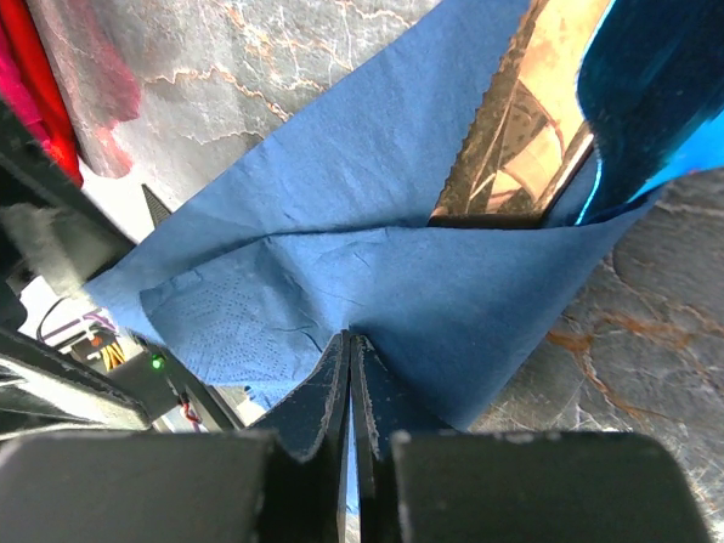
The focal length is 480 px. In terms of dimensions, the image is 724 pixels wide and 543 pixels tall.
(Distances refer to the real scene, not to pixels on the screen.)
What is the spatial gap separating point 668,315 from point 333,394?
0.199ft

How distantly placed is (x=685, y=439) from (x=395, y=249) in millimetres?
65

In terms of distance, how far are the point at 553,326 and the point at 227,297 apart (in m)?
0.106

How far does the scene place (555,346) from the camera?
93mm

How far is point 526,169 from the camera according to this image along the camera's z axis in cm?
7.9

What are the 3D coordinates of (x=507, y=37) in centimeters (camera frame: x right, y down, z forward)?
(2.2, -3.5, 7.1)

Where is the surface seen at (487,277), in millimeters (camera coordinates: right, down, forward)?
(24, 1, 90)

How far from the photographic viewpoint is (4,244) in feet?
0.579

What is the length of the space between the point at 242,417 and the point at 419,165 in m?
0.324

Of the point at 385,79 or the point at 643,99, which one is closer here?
the point at 643,99

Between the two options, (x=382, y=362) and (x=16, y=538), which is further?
(x=382, y=362)

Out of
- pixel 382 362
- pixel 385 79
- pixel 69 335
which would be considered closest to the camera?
pixel 385 79

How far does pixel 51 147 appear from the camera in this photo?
0.992 ft

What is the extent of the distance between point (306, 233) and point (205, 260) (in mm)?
48

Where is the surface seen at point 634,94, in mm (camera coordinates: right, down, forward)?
(36, -23, 62)

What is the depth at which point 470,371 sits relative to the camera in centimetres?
10.5

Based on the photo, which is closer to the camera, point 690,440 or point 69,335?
point 690,440

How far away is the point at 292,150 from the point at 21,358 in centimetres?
9.6

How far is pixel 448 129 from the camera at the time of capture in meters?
0.087

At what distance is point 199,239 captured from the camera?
0.157m

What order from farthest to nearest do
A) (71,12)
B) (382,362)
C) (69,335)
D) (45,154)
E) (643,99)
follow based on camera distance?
(69,335) > (71,12) > (45,154) > (382,362) > (643,99)

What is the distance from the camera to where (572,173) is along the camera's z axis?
74 mm

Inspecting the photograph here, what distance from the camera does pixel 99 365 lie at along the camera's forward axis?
2.270 feet
